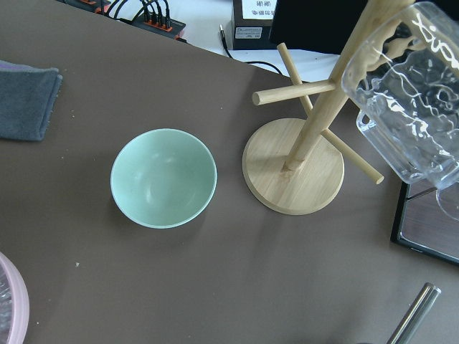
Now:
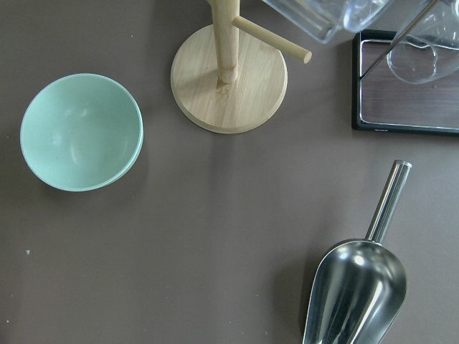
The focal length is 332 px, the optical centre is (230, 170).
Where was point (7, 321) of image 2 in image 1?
[37, 322]
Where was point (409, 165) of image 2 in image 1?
[439, 290]
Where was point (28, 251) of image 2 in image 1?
[77, 264]
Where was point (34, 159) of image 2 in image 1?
[117, 187]
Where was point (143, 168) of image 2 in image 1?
[198, 220]
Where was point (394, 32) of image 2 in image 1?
hidden
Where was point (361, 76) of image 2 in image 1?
[408, 197]
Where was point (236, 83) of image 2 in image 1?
[298, 172]
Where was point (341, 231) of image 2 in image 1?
[360, 332]
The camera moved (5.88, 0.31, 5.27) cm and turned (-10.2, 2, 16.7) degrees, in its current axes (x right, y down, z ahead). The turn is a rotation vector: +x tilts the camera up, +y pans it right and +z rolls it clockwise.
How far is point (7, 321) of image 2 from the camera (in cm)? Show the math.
Same point in image 1: (37, 322)
Lens distortion: small
Corrected for the turn = (37, 322) rotated by (10.2, -2, -16.7) degrees = (78, 304)
Disparity in x = 78 - 7 = 71 px
Pixels from centre = 78 - 230 = -152 px
Depth = (focal length * move right - pixels from centre * move ahead) / disparity = (332 * 5.88 - (-152) * 5.27) / 71 = (1952.16 - (-801.04)) / 71 = 2753.2 / 71 = 38.8 cm
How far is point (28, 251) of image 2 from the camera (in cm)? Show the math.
Same point in image 1: (77, 264)
Lens distortion: small
Corrected for the turn = (77, 264) rotated by (10.2, -2, -16.7) degrees = (94, 244)
Disparity in x = 94 - 28 = 66 px
Pixels from centre = 94 - 230 = -136 px
Depth = (focal length * move right - pixels from centre * move ahead) / disparity = (332 * 5.88 - (-136) * 5.27) / 66 = (1952.16 - (-716.72)) / 66 = 2668.88 / 66 = 40.4 cm
